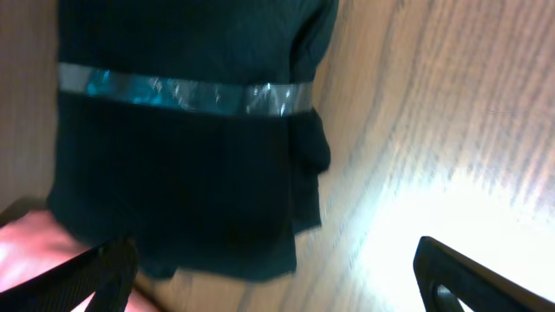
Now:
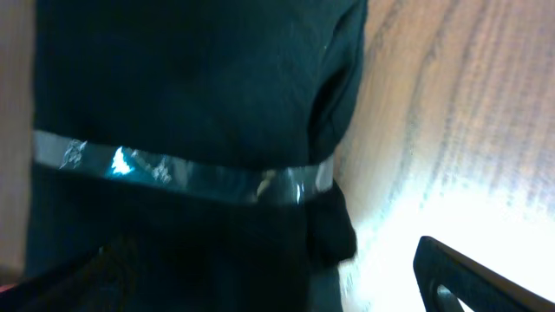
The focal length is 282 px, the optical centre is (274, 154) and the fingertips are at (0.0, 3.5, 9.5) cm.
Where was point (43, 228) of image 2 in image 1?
[70, 147]
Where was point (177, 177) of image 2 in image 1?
[181, 96]
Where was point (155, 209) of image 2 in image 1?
[164, 127]
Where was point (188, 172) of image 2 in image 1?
[191, 91]
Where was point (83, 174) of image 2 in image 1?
[103, 98]
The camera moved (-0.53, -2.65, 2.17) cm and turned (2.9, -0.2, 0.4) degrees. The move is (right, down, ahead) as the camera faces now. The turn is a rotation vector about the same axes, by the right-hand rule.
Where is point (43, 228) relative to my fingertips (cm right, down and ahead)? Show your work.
Match in image 1: (70, 147)
Lens distortion: small
Without the rotation = (70, 147) rotated by (-2.9, 0.2, -0.4) degrees = (71, 163)
Parallax in y = 163 − 228 = -65 px
Pixels from centre = 163 − 154 = 9 px
Depth = (focal length × move down − pixels from centre × move ahead) / parallax = (282 × (-2.65) − 9 × 2.17) / (-65) = (-747.3 − 19.53) / (-65) = -766.83 / (-65) = 11.8 cm
Right of the camera = (x − centre x) × depth / focal length = (43 − 274) × 11.8 / 282 = -9.7 cm
Down from the camera = (y − centre y) × depth / focal length = (228 − 154) × 11.8 / 282 = 3.1 cm
From the fingertips = (right, down, depth) − fingertips = (-9.7, 3.1, 11.8) − (0.0, 3.5, 9.5) = (-9.7, -0.4, 2.3) cm
Between the fingers? no
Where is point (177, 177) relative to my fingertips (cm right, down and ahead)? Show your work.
Match in image 1: (181, 96)
Lens distortion: small
Without the rotation = (181, 96) rotated by (-2.9, 0.2, -0.4) degrees = (183, 111)
Parallax in y = 111 − 177 = -66 px
Pixels from centre = 111 − 154 = -43 px
Depth = (focal length × move down − pixels from centre × move ahead) / parallax = (282 × (-2.65) − (-43) × 2.17) / (-66) = (-747.3 − (-93.31)) / (-66) = -653.99 / (-66) = 9.9 cm
Right of the camera = (x − centre x) × depth / focal length = (177 − 274) × 9.9 / 282 = -3.4 cm
Down from the camera = (y − centre y) × depth / focal length = (177 − 154) × 9.9 / 282 = 0.8 cm
From the fingertips = (right, down, depth) − fingertips = (-3.4, 0.8, 9.9) − (0.0, 3.5, 9.5) = (-3.4, -2.7, 0.4) cm
Between the fingers? no
